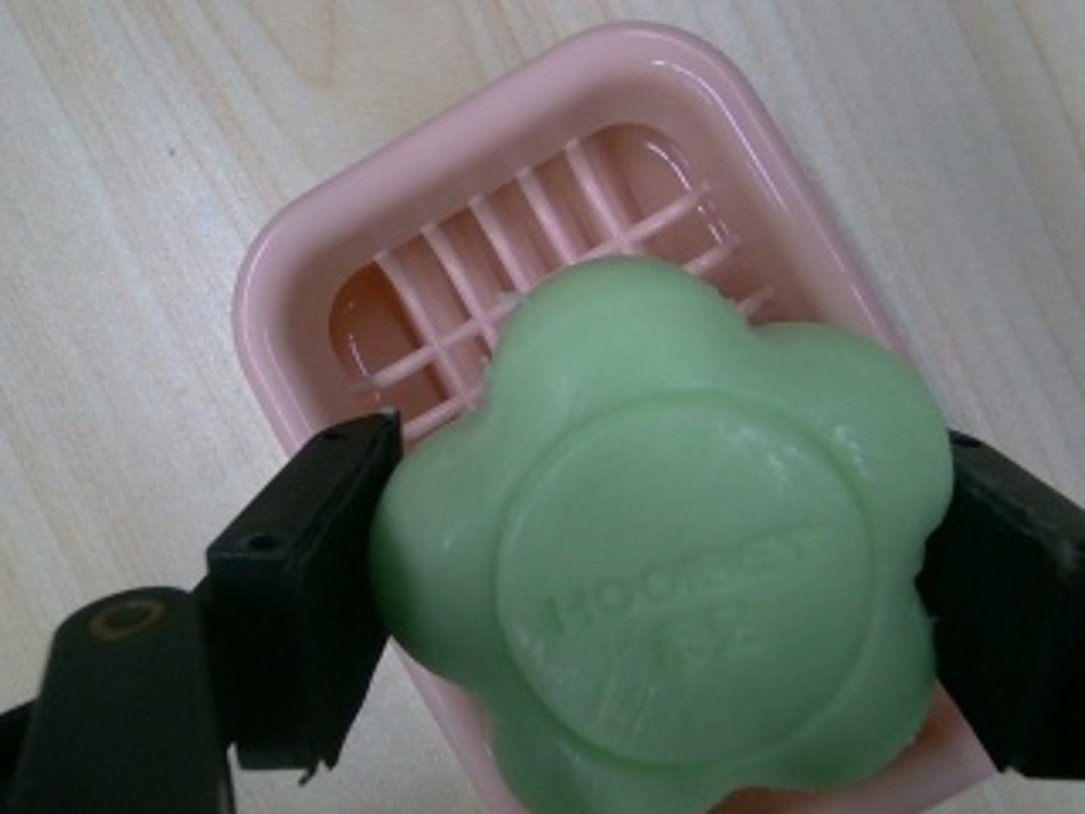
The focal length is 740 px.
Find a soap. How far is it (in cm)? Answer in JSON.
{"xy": [649, 534], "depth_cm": 6.8}
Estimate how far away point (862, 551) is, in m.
0.07
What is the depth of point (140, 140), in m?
0.14
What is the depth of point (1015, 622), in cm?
6.9
